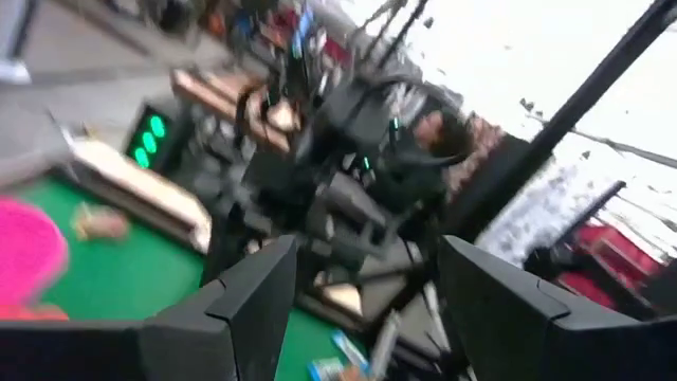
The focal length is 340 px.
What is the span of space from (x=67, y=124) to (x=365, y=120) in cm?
269.9

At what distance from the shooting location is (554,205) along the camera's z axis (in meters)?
2.600

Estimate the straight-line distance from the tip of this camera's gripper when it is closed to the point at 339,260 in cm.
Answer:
24.0

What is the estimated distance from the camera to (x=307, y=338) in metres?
0.680

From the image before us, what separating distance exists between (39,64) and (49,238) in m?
3.161

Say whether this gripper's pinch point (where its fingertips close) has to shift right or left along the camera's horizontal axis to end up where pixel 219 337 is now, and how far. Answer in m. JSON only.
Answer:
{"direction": "left", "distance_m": 0.029}

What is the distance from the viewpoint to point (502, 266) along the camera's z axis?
0.268 ft

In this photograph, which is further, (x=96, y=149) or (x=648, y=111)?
(x=648, y=111)

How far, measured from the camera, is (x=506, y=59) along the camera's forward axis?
409.2 centimetres

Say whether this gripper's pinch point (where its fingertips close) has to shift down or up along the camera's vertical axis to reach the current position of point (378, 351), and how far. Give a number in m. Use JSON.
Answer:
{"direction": "down", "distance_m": 0.319}

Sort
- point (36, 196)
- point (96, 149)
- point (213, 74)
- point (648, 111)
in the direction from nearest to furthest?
point (36, 196) → point (96, 149) → point (213, 74) → point (648, 111)

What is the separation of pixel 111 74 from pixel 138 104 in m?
0.510

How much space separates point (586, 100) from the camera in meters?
0.584

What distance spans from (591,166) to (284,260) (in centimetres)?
306.5

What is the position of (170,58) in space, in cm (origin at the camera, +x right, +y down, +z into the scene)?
(-236.5, -187.4, 473.4)

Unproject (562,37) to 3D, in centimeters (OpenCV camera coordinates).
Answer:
(231.2, -162.5, 353.5)

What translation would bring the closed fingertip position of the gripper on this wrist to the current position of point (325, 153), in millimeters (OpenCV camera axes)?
(-26, -59, 238)

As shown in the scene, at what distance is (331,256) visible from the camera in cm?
33.7

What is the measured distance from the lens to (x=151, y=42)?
4.778 meters

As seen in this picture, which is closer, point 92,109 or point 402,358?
point 402,358

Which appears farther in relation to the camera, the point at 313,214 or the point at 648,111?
the point at 648,111

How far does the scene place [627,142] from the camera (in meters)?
3.523

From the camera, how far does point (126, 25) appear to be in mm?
4714

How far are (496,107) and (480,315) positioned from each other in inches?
185.59

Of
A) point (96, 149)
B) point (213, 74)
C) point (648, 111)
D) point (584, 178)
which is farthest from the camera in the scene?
point (648, 111)

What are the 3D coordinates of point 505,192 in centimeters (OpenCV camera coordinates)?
(31.0, -0.2, 64.3)

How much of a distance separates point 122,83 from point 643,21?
12.406 ft
